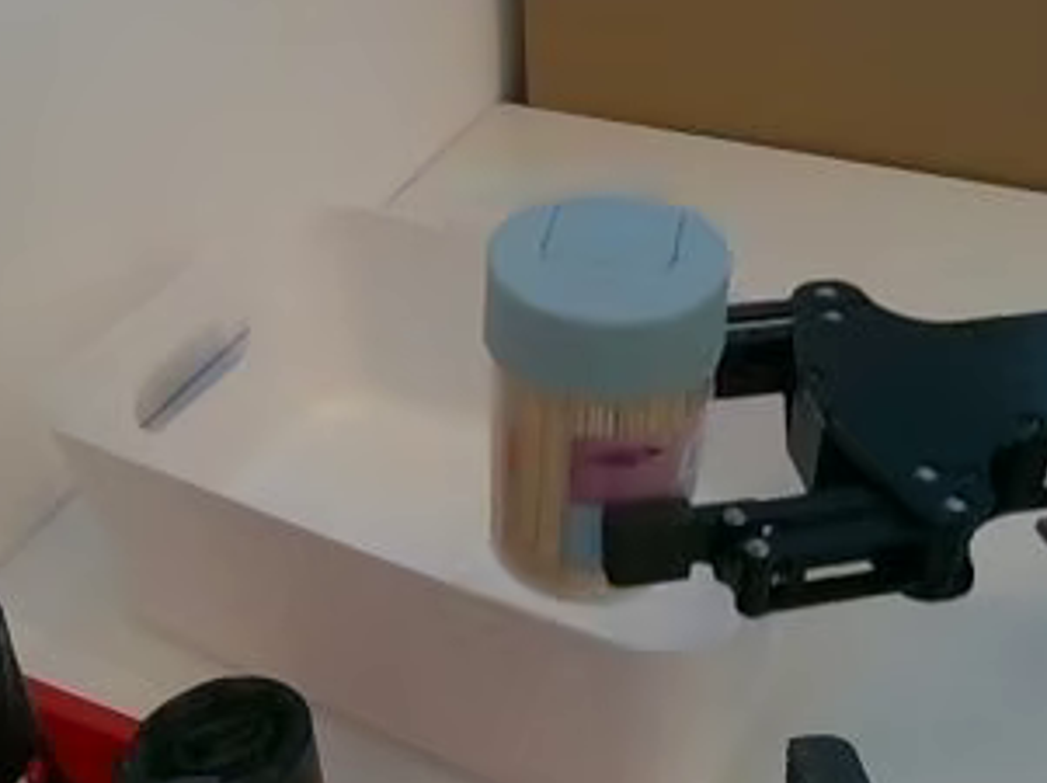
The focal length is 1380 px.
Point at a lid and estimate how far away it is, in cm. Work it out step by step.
Location: (603, 287)
Edges: (488, 297), (725, 297)
Size in the image = 725 - 488 = 237 px
Real size: about 4.7 cm
Depth = focal length * real size / size in the image = 1380 * 4.7 / 237 = 27.4 cm
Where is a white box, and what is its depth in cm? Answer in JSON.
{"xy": [370, 582], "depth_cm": 47.3}
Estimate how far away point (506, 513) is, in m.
0.312
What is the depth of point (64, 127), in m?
0.620
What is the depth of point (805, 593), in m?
0.291
